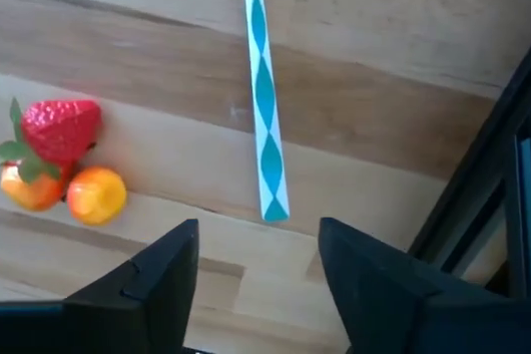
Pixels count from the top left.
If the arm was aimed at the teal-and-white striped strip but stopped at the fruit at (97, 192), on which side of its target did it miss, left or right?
left
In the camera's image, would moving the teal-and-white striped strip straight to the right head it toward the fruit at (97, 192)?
no
